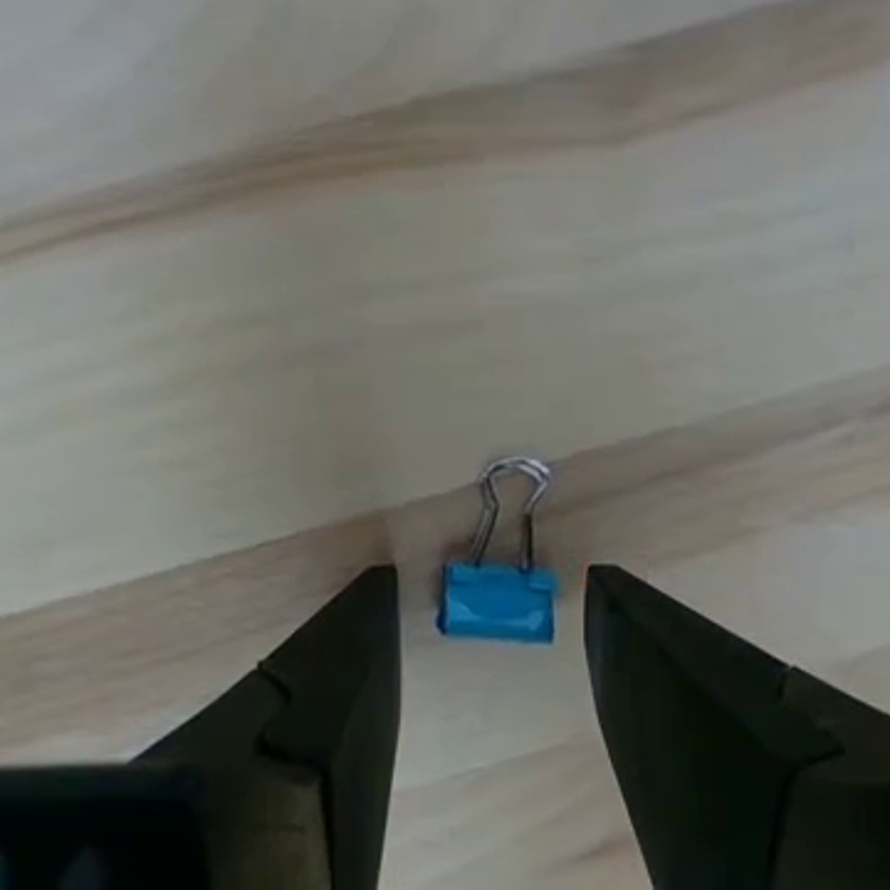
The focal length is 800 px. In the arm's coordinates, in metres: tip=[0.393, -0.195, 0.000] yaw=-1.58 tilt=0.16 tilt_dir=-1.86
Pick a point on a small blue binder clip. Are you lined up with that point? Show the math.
Small blue binder clip: at (500, 601)
Spot straight below the gripper: (490, 593)
Offset right in the image ≈ 0.001 m
Offset up in the image ≈ 0.000 m
Image right, in the arm's axes = (cos(yaw), sin(yaw)) = (cos(-1.58), sin(-1.58)) = (-0.009, -1.000)
Image up, in the arm's axes = (-sin(yaw), cos(yaw)) = (1.000, -0.009)
Move = offset right · image right + offset up · image up = 0.001 · (-0.009, -1.000) + 0.000 · (1.000, -0.009) = (0.000, -0.001) m
Target = tip + move = (0.393, -0.195) + (0.000, -0.001) = (0.393, -0.196) m
Distance to move = √(0.000² + (-0.001)²) = 0.001 m
Lined up (within 0.02 m)? 0.001 < 0.02, so yes
